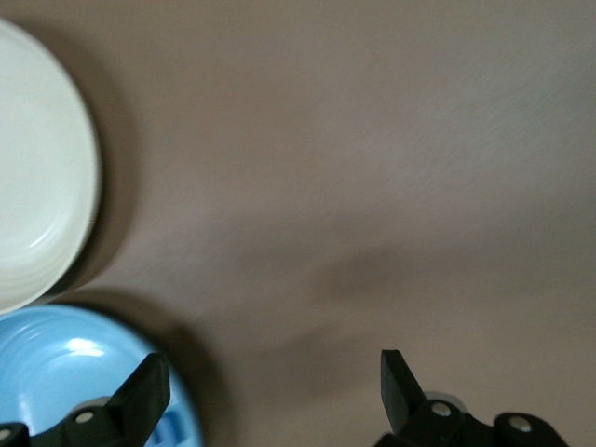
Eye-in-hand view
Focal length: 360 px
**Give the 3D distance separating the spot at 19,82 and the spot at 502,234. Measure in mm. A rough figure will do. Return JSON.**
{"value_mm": 327}

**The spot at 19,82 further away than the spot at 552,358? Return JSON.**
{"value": true}

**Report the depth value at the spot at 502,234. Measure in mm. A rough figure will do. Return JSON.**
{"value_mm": 207}

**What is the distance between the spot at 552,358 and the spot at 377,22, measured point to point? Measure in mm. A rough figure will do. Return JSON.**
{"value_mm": 221}

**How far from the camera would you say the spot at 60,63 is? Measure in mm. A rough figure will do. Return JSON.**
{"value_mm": 225}

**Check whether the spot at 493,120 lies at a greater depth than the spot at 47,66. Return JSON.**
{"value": false}

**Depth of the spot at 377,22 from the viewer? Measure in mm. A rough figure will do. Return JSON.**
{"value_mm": 208}

